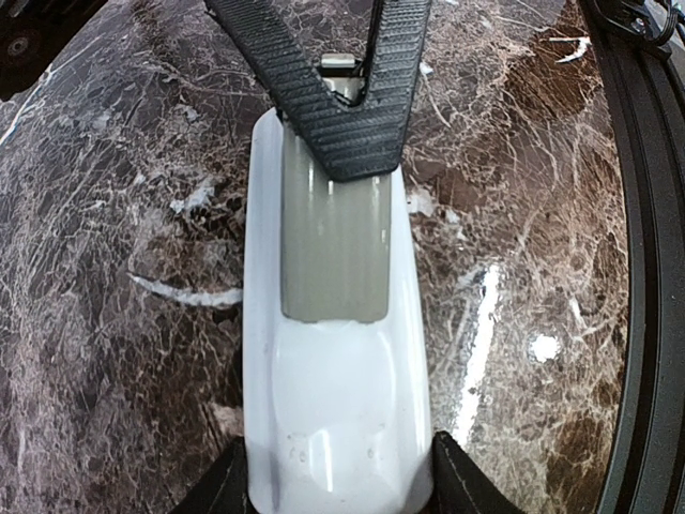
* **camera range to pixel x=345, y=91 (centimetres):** 7
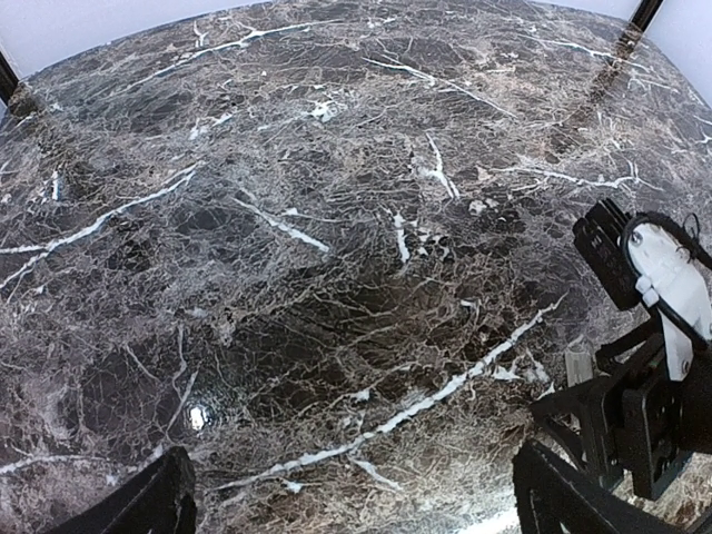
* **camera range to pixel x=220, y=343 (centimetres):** 24
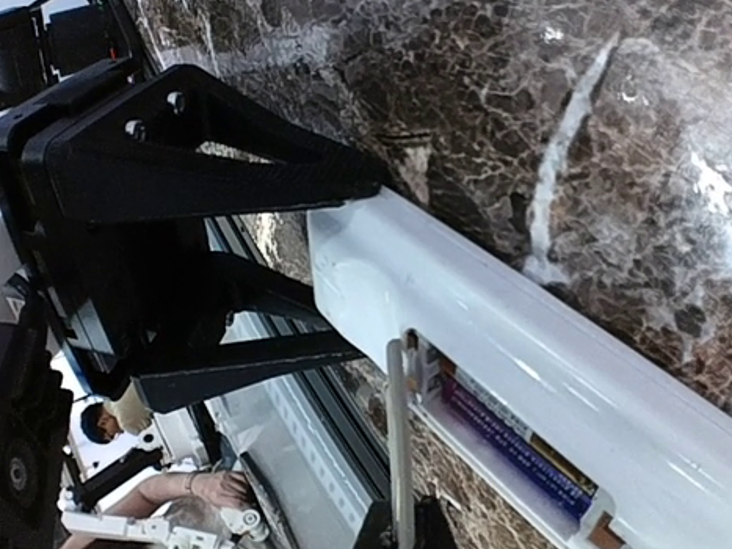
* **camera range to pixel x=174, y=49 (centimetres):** 29
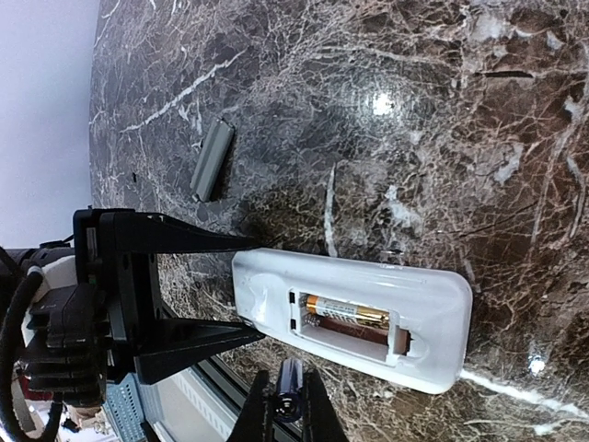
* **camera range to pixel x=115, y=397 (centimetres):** 56
